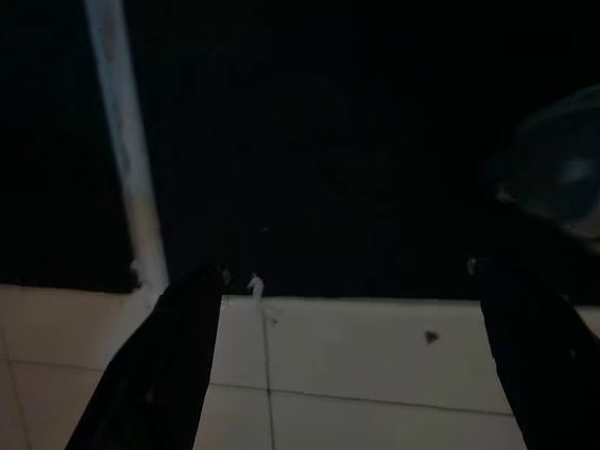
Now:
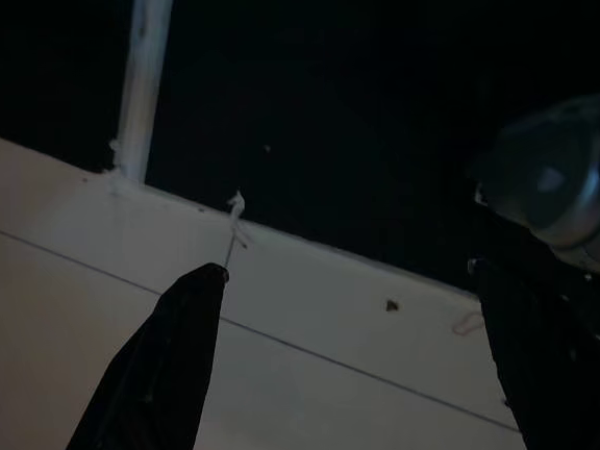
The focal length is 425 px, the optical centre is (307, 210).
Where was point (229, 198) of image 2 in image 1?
[248, 282]
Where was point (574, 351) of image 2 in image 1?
on the gripper
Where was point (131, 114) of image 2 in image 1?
[138, 234]
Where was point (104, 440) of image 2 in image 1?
on the gripper
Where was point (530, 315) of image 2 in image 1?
on the gripper
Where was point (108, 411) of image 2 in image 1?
on the gripper
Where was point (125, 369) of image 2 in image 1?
on the gripper
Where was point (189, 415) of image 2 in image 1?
on the gripper
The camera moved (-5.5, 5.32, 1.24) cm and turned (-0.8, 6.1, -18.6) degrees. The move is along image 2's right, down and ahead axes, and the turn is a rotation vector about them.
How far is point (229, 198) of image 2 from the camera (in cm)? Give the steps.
Same point in image 1: (248, 282)
Lens distortion: small
Without the rotation = (248, 282) rotated by (0.8, -6.1, 18.6) degrees = (182, 247)
Disparity in y = 247 - 198 = 49 px
Pixels from centre = 247 - 210 = 37 px
Depth = (focal length * move down - pixels from centre * move ahead) / disparity = (425 * 5.32 - 37 * 1.24) / 49 = (2261 - 45.88) / 49 = 2215.12 / 49 = 45.2 cm
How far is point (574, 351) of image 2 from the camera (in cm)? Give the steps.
Same point in image 1: it moves with the camera, so can't triangulate
Depth by eye ~ 7.0 cm
